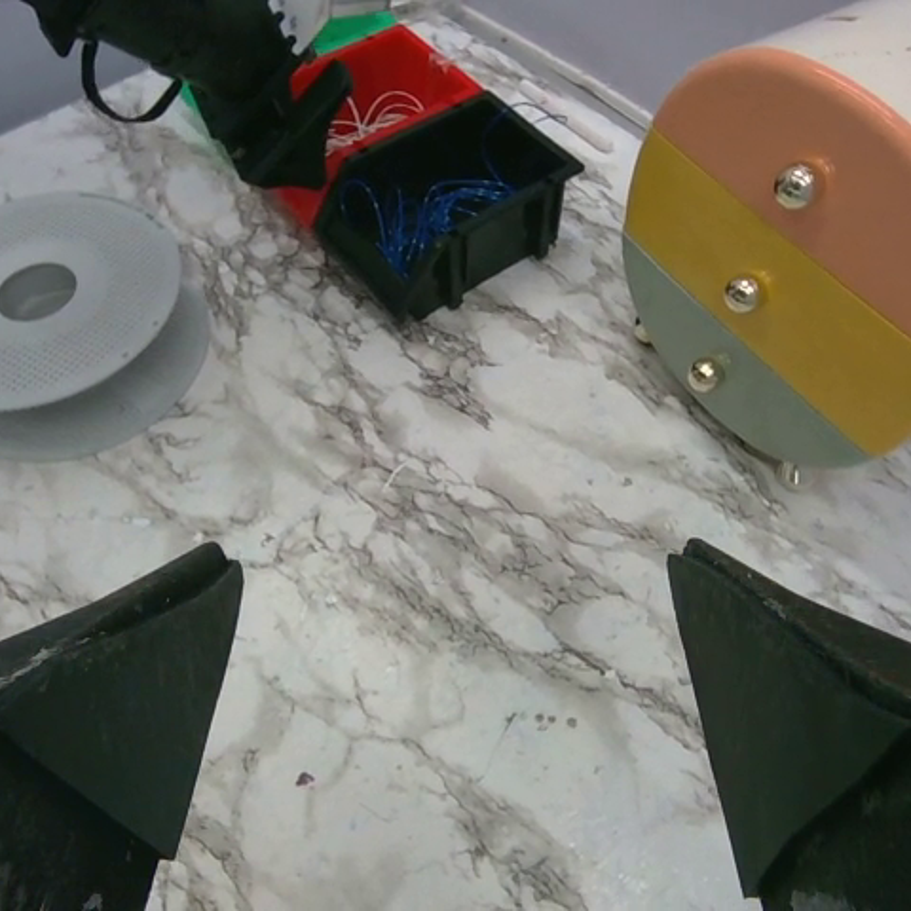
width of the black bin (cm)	13.0
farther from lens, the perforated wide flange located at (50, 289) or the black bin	black bin
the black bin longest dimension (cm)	18.6
